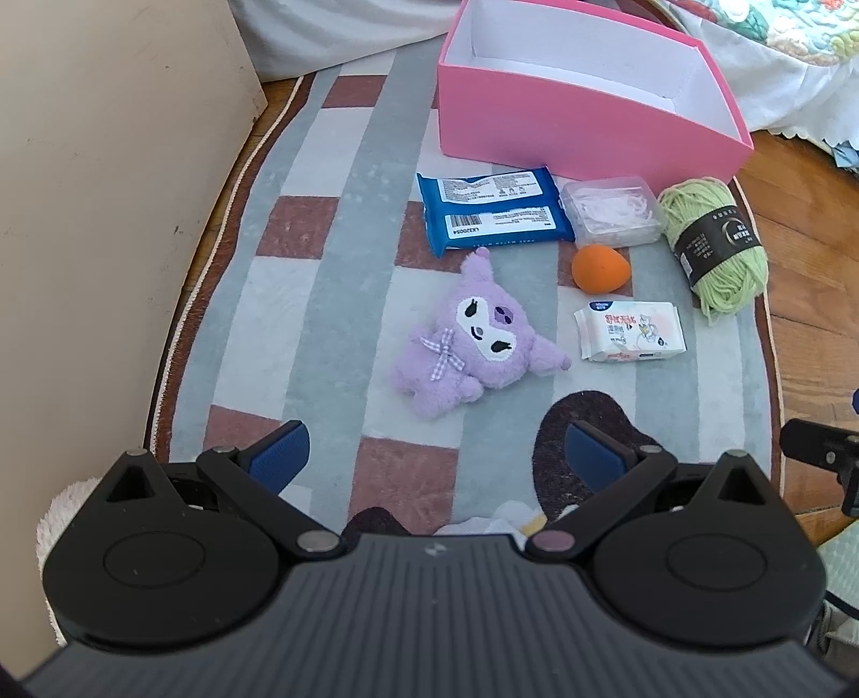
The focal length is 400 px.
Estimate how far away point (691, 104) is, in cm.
34.2
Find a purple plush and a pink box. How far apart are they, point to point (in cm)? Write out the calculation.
Purple plush: at (481, 342), depth ≈ 25.9 cm
Pink box: at (583, 91), depth ≈ 24.6 cm
Difference across the image ≈ 20.4 cm
Depth difference = 25.9 − 24.6 = 1.3 cm
Distance = √(difference across the image² + depth difference²) = √(20.4² + 1.3²) = 20.4 cm
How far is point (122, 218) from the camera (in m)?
0.237
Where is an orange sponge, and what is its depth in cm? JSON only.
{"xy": [601, 270], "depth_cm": 29.1}
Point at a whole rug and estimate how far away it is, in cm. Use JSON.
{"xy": [317, 282], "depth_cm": 32.8}
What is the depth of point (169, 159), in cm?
27.0
